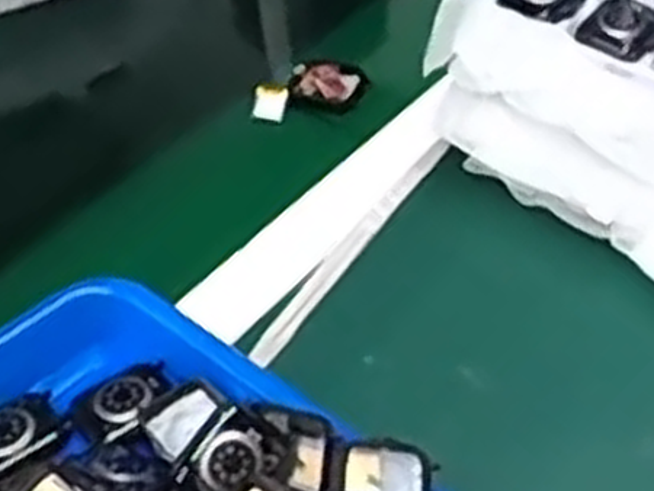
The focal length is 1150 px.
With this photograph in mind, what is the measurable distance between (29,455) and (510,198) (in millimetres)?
259

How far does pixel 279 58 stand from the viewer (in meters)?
1.15

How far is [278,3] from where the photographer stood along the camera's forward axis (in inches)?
43.95

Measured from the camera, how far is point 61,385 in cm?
52.6

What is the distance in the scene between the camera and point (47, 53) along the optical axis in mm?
950

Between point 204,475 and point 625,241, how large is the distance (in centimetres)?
23.1

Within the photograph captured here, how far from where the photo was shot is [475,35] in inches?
22.57

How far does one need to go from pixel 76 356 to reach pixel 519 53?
25.2 centimetres

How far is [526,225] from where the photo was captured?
0.59m

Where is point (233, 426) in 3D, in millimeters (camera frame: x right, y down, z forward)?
(-37, 72, 475)

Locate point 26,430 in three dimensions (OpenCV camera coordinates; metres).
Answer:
(-0.123, 0.077, 0.506)

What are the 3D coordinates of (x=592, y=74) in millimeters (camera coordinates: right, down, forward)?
(127, -82, 542)

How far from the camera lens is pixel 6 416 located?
509mm

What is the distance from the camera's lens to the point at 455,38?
0.58 m

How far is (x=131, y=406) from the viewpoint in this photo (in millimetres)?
511

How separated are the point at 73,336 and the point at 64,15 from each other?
46.1 cm

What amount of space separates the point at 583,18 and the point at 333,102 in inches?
6.89

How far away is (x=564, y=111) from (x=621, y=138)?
3.2 cm
